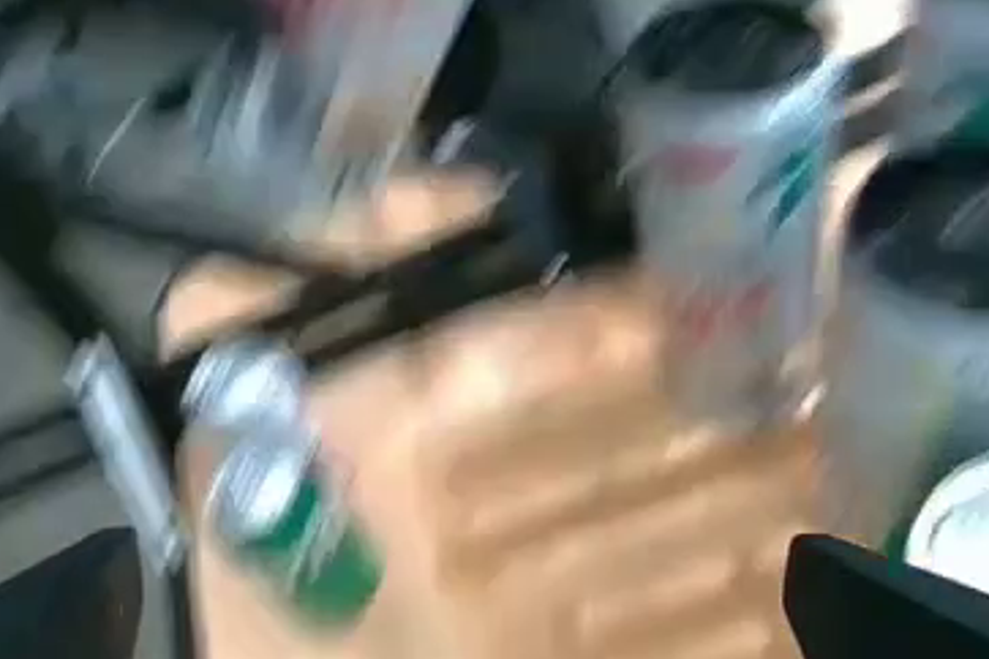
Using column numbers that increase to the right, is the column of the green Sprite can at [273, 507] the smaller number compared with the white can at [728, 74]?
yes

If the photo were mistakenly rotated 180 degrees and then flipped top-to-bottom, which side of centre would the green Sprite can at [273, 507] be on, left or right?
right

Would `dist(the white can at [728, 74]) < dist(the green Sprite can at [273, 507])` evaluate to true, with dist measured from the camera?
yes

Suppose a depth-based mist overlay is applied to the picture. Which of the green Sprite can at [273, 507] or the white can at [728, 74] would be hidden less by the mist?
the white can

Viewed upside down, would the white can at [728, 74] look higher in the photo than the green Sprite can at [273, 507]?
no

